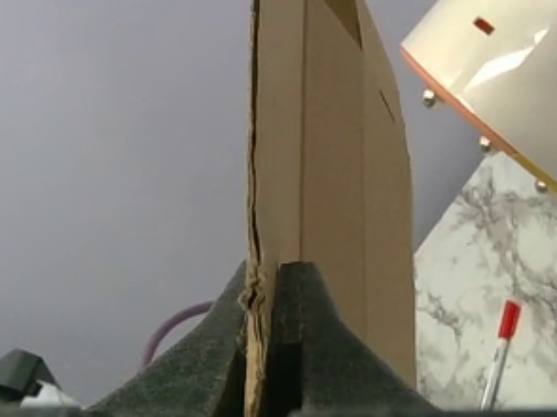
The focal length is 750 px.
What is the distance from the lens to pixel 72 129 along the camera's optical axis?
88.5 centimetres

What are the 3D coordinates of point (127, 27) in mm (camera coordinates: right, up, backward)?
(-173, 208, -858)

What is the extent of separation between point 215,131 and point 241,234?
0.453ft

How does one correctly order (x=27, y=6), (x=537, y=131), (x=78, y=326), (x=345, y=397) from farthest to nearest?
(x=78, y=326) → (x=27, y=6) → (x=537, y=131) → (x=345, y=397)

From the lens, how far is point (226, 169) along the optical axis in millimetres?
930

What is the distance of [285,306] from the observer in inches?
4.47

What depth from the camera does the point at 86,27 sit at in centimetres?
85.1

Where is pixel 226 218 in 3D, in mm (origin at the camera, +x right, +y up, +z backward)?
(-65, -12, -951)

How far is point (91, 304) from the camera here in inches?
37.62

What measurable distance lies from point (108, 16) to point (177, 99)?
0.122 meters

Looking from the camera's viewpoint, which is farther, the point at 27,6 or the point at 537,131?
the point at 27,6

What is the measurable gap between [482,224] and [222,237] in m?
0.323

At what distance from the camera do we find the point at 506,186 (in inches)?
34.05

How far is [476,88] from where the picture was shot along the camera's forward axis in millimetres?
562

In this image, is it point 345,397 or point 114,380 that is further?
point 114,380

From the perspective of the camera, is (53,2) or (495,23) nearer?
(495,23)

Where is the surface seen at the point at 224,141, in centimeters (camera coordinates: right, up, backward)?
(-6.5, 8.3, -91.8)

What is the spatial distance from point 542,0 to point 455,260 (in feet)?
1.314

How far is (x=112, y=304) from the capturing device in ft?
3.152

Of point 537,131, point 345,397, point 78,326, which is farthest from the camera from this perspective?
point 78,326

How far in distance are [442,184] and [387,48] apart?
0.198 meters

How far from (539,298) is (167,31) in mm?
504

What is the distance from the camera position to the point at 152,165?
913mm
